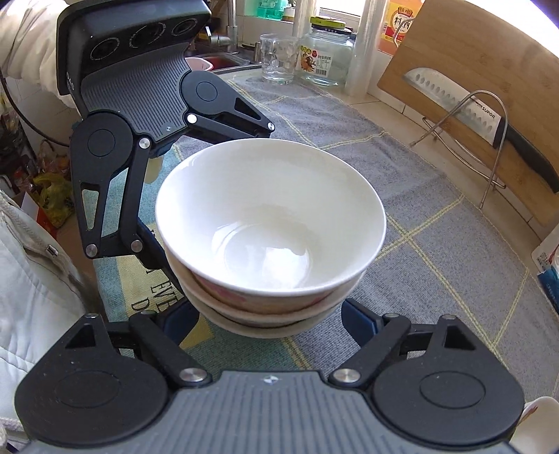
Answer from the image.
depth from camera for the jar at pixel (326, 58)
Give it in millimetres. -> About 406 mm.
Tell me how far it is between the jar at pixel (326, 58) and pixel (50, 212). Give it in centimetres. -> Somewhere around 162 cm.
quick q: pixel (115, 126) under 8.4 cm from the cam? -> no
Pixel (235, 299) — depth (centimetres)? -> Roughly 9 cm.
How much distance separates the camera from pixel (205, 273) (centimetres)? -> About 9 cm.
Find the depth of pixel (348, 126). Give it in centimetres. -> 35 cm or so.
